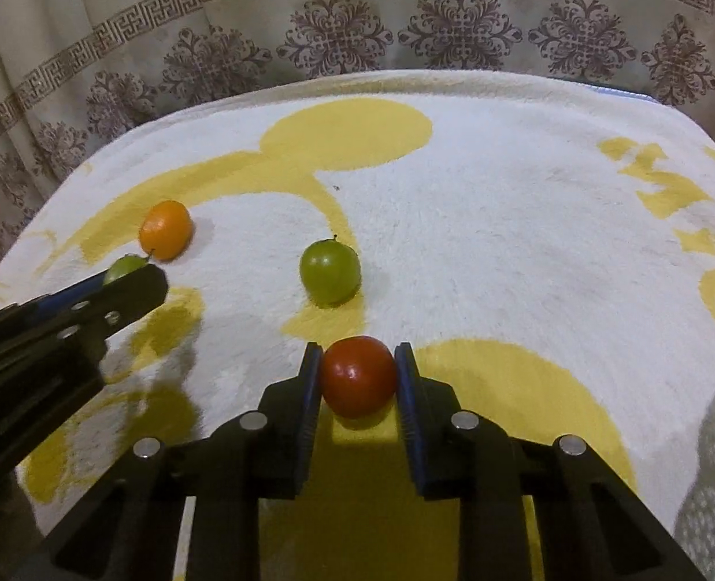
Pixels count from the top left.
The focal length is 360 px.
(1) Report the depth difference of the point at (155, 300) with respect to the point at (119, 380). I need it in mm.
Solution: -26 millimetres
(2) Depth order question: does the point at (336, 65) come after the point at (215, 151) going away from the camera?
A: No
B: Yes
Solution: B: Yes
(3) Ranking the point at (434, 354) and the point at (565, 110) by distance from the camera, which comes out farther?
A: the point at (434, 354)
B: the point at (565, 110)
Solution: B: the point at (565, 110)
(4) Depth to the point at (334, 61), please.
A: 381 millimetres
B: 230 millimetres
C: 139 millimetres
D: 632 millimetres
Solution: A: 381 millimetres
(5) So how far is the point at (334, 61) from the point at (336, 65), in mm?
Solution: 7 millimetres
